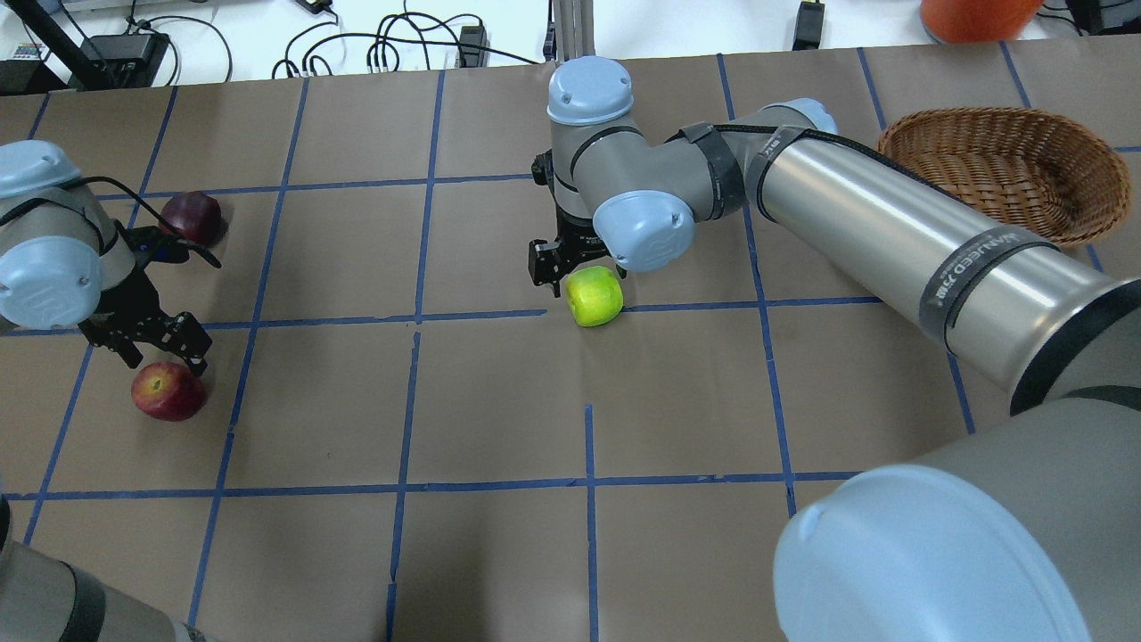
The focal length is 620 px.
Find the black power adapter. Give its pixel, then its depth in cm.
(122, 60), 123.3 cm
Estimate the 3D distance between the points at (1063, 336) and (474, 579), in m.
0.649
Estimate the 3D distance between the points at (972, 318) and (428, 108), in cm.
92.3
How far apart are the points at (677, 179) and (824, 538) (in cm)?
34.8
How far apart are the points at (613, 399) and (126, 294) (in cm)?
58.8
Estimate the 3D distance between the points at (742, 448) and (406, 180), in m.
0.648
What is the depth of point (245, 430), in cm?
83.5
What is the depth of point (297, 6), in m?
1.297
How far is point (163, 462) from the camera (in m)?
0.828
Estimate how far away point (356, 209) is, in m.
0.984
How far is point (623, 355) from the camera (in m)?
0.855
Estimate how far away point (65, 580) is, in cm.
33.5
